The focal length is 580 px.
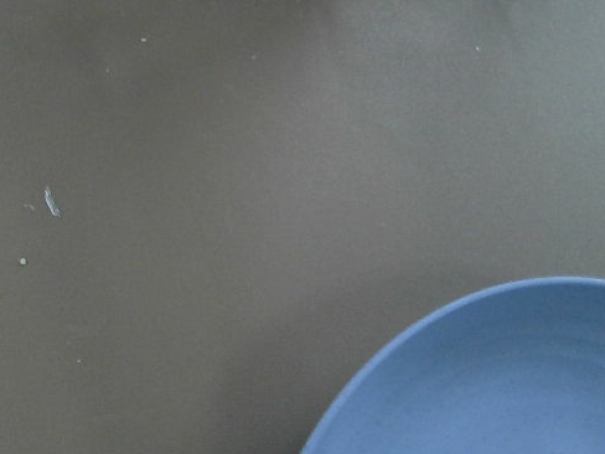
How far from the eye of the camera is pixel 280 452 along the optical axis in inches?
7.11

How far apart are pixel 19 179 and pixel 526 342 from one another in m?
0.179

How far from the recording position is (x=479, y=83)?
0.248 metres

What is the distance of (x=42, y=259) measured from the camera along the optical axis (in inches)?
7.11

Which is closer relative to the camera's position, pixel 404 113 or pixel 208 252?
pixel 208 252

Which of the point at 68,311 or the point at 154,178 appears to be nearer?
the point at 68,311

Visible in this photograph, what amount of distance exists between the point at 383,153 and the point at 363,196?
0.069ft

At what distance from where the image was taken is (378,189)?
0.220 metres

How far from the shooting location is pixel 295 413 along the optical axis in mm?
186

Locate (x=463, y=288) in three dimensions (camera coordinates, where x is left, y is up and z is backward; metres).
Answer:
(-0.060, -0.023, -0.216)

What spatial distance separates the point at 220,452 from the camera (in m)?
0.176

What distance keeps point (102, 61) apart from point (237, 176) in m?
0.064

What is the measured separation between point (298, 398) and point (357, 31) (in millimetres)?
149

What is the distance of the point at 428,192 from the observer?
0.738 ft

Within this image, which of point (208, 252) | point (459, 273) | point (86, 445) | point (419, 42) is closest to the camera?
point (86, 445)

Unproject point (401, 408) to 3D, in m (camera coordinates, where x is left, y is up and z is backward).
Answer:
(-0.032, -0.058, -0.185)

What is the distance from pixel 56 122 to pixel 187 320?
8.2 centimetres

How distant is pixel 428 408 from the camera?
0.626ft

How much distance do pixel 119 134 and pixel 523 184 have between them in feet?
0.521

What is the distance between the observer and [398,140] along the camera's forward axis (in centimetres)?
22.9

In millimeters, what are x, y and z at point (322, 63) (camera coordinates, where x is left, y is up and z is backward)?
(-8, 65, -231)

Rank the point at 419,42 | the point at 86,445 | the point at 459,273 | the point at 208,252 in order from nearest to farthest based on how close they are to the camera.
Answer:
the point at 86,445 < the point at 208,252 < the point at 459,273 < the point at 419,42

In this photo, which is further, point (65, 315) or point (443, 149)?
point (443, 149)
